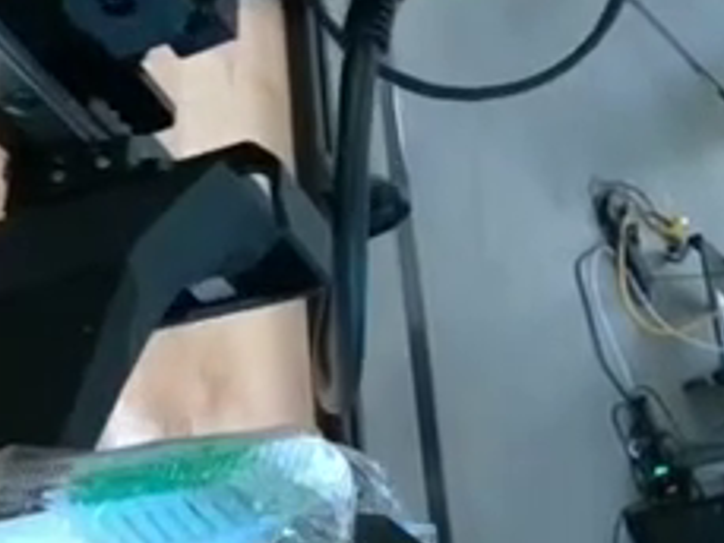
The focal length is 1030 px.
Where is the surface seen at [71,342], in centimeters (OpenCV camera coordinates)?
(-4.8, 1.2, 16.4)

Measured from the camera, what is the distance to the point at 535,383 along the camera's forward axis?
2.789m

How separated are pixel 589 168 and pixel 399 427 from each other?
66.16 inches

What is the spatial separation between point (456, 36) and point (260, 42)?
8.344 feet

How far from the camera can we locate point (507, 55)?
337.4cm

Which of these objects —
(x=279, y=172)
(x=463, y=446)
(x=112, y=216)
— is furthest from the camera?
(x=463, y=446)

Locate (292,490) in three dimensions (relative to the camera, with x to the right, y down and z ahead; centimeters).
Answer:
(-0.7, 2.2, 10.3)

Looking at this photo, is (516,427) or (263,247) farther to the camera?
(516,427)

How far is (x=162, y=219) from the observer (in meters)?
0.177

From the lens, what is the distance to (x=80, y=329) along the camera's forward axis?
165 mm

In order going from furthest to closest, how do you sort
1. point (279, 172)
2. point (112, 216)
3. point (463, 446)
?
point (463, 446) → point (279, 172) → point (112, 216)

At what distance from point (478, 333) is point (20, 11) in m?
2.487

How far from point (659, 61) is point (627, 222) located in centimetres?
119.8

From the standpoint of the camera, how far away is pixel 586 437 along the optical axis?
2.928m

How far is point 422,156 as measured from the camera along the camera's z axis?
270.2 centimetres

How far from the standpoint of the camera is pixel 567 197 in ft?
11.020

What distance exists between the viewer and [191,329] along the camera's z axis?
20.39 inches

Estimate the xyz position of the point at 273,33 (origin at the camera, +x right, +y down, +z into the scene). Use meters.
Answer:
(-0.058, -0.151, 0.673)

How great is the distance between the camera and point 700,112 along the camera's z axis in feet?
15.572

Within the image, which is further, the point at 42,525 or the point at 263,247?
the point at 263,247

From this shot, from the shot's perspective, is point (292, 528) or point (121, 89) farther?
point (121, 89)

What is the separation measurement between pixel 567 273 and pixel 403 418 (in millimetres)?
1105

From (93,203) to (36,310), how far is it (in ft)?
0.077
